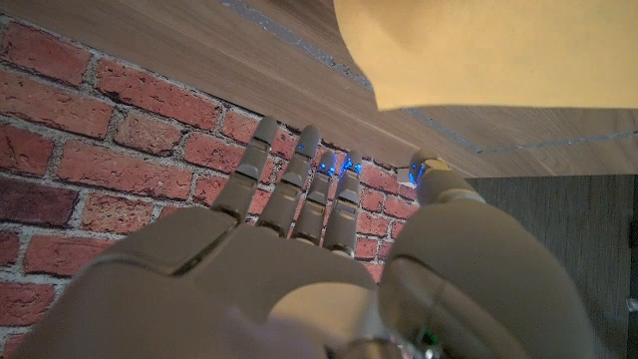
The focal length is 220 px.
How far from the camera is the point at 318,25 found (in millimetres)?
227

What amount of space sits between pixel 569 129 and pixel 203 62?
0.541m

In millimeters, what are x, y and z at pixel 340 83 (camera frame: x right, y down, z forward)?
(25, -138, 318)

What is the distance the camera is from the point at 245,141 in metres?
0.486

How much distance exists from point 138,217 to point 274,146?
0.941ft

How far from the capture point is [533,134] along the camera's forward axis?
34.8cm

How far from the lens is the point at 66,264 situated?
1.154 feet

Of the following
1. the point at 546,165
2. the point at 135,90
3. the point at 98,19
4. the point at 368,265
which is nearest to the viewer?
the point at 98,19

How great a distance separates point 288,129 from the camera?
539mm

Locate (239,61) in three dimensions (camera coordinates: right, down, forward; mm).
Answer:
(-118, -166, 316)

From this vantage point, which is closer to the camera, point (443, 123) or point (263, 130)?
point (263, 130)

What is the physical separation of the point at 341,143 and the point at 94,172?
0.484m

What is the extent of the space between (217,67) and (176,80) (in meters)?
0.132

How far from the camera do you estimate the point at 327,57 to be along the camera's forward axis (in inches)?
10.65

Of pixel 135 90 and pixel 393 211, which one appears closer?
pixel 135 90

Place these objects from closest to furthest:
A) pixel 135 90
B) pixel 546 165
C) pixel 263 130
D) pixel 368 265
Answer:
pixel 263 130, pixel 135 90, pixel 546 165, pixel 368 265

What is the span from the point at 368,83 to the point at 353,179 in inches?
8.17

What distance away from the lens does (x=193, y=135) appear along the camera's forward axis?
435mm

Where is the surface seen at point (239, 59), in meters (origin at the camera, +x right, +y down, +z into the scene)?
(-0.117, -0.166, 0.311)

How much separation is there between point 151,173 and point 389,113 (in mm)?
435

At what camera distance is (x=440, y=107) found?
32.6 centimetres

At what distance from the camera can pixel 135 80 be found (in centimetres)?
38.8
